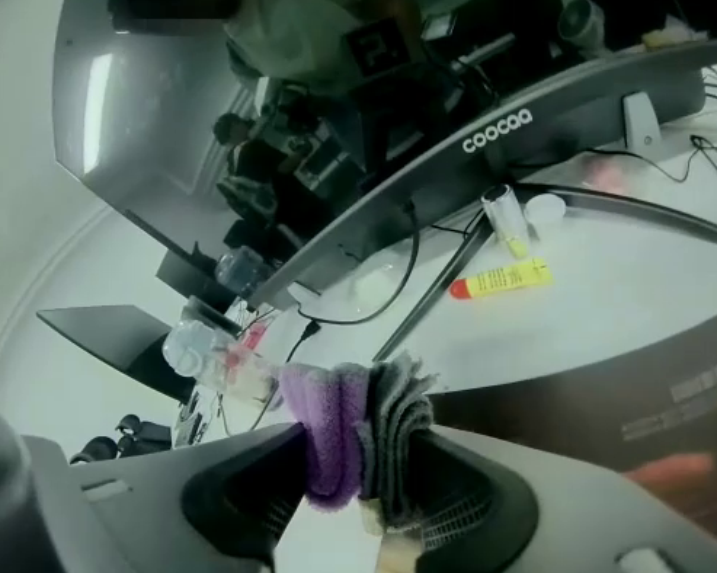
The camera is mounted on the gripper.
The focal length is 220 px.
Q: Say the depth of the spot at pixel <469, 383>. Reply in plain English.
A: Looks like 5.3 inches.
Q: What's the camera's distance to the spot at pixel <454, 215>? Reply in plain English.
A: Estimated at 10.0 inches.
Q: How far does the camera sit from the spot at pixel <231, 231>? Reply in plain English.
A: It's roughly 7.6 inches from the lens.
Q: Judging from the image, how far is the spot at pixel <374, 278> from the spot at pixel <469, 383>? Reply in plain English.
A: Roughly 6.0 inches in a straight line.
